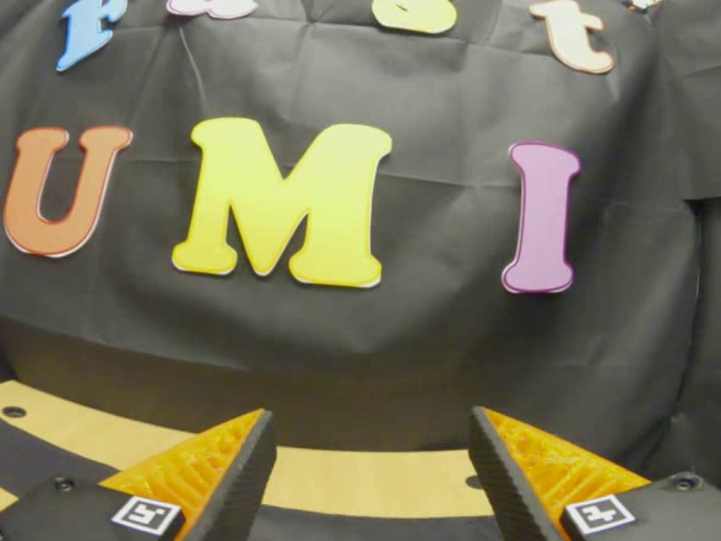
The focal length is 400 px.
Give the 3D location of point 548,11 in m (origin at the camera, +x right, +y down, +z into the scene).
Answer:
(0.475, -0.742, 0.705)

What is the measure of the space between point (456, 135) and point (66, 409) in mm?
1049

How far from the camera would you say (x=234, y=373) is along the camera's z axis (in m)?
0.634

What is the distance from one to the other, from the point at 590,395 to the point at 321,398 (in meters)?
0.559

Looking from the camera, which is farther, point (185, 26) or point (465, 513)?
point (185, 26)

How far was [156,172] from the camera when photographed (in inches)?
25.09

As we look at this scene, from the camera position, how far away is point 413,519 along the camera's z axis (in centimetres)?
44.0

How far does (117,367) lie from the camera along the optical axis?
2.064ft

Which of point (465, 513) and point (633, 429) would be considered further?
point (633, 429)

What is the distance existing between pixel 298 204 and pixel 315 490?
1.734 ft

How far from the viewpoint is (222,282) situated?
0.632 m

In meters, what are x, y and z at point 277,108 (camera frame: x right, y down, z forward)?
(-0.153, -0.332, 0.649)

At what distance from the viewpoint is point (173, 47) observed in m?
0.634

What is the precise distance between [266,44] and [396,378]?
76.9 centimetres

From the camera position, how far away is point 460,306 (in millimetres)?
662

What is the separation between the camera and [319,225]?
647 millimetres

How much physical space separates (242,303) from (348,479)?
1.239 feet

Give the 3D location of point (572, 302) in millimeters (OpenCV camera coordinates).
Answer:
(418, 76, 697)

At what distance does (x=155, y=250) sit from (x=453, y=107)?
633mm

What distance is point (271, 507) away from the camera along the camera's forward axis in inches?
17.69
